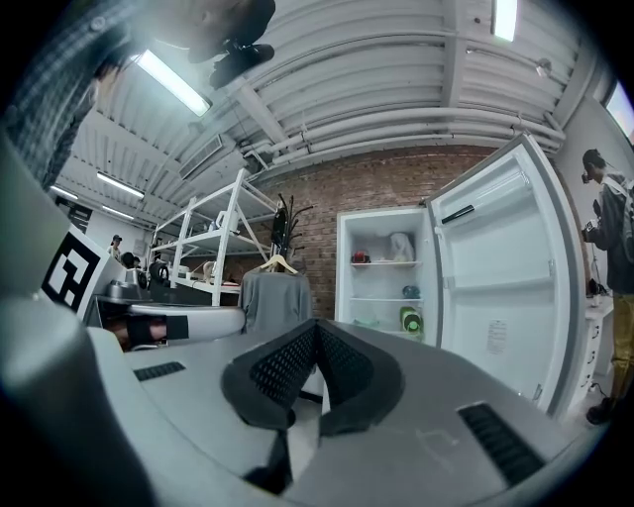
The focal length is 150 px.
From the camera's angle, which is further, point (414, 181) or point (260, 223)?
point (260, 223)

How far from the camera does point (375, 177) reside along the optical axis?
139.5 centimetres

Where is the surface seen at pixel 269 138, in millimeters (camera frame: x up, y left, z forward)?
(1389, 598, 1547)

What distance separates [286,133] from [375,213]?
5.886ft

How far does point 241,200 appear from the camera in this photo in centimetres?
136.8

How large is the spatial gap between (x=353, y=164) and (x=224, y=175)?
1.969 meters

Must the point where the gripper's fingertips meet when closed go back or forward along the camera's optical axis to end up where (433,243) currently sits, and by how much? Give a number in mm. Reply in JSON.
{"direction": "forward", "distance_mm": 447}

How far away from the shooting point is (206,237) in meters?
1.112

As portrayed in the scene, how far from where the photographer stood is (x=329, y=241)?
1.438 m

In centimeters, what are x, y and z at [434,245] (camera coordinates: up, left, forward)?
(2.2, -49.3, 54.2)

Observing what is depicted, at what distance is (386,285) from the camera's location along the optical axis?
1.009 meters

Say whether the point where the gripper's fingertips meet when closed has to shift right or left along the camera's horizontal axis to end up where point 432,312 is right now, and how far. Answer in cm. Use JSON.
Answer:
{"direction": "right", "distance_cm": 52.4}

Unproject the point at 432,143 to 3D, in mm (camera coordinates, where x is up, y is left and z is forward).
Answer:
(1195, -1269, 1204)

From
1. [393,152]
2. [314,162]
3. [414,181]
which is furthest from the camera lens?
[314,162]

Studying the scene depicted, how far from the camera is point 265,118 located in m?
1.310

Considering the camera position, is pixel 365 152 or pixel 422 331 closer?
pixel 422 331

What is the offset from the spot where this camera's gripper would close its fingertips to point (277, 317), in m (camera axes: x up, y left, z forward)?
(-0.355, 0.238, 0.739)

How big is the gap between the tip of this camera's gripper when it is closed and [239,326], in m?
0.065

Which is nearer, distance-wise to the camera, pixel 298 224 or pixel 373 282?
pixel 373 282

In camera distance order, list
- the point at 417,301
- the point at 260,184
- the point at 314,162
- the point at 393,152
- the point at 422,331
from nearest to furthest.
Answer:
the point at 422,331, the point at 417,301, the point at 393,152, the point at 314,162, the point at 260,184

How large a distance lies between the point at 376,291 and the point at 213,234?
1349 mm

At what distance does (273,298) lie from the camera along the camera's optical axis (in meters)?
0.888

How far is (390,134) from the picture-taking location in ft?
3.920

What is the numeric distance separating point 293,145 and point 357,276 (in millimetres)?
1544

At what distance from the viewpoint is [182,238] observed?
1.404 m

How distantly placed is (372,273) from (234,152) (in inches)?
86.01

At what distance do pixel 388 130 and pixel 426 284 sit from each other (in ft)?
4.830
